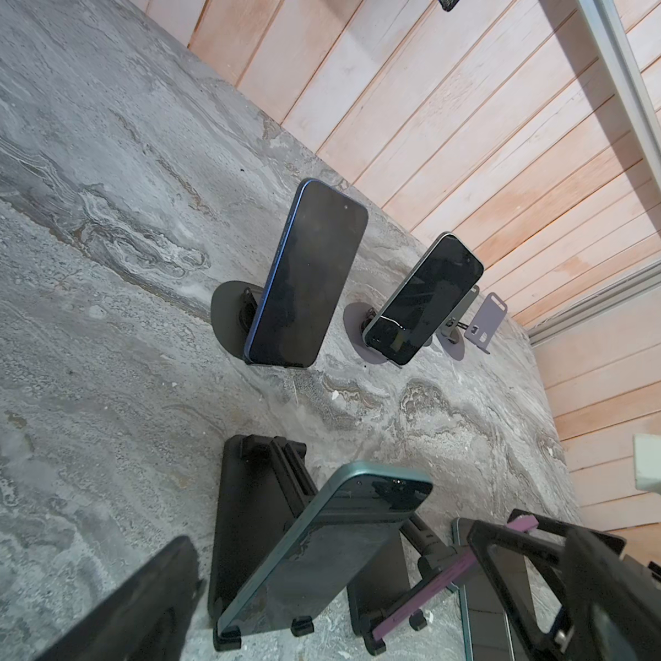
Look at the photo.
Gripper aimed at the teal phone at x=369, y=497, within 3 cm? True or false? False.
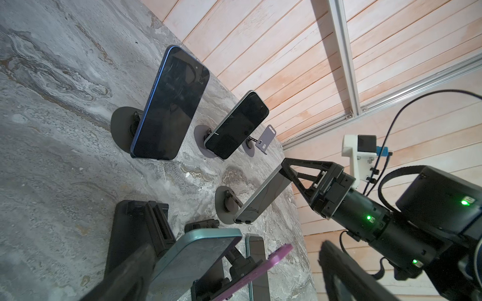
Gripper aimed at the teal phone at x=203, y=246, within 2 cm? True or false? False.
